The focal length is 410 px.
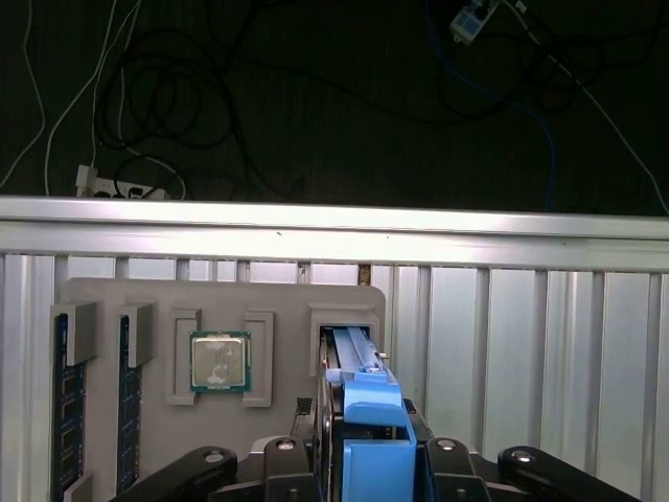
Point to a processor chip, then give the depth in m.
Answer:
[221,361], 0.251 m

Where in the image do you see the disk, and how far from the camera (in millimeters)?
(361, 402), 123 millimeters

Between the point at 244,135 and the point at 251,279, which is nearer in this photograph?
the point at 251,279

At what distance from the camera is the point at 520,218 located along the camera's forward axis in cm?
27.4

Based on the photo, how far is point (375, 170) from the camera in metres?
1.102

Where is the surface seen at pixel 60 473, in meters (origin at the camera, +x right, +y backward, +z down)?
(-0.161, -0.240, 0.127)

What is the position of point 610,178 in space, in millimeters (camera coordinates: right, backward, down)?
(760, -1125, -215)

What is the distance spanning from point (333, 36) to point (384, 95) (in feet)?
0.675

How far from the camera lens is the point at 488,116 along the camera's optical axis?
1107 mm

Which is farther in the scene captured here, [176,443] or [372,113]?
[372,113]

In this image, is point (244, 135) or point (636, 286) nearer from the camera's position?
point (636, 286)

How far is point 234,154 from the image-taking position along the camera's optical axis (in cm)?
109.4

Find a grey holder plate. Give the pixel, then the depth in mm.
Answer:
[225,298], 263 mm

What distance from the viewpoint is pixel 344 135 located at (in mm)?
1098

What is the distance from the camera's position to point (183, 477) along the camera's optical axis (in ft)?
0.302

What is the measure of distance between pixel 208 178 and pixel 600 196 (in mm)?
1066

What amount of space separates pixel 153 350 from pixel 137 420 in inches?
1.79

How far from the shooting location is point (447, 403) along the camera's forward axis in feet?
0.907

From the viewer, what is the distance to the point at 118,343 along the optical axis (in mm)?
234

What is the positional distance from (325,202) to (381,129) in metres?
0.245
